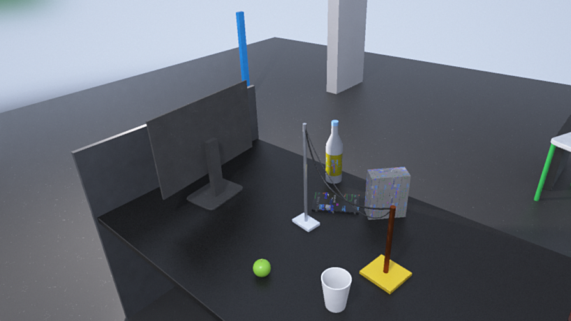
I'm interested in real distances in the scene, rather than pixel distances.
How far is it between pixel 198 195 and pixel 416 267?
3.195 feet

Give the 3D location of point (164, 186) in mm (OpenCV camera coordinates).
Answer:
(-476, 101, 1598)

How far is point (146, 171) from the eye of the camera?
1861 millimetres

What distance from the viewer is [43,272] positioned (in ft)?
7.732

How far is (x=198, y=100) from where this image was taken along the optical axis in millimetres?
1629

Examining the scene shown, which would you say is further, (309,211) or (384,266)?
(309,211)

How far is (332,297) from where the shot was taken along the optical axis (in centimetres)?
122.3

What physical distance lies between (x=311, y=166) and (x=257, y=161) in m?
0.284

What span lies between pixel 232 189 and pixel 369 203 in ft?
2.093

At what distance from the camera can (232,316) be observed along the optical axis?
4.143ft

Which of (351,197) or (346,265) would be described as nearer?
(346,265)

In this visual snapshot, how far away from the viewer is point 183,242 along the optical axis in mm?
1581

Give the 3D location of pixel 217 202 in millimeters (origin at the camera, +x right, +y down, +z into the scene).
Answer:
(-298, 186, 1790)

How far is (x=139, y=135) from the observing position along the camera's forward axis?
5.836 feet

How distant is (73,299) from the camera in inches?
85.33

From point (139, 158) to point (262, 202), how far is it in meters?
0.582
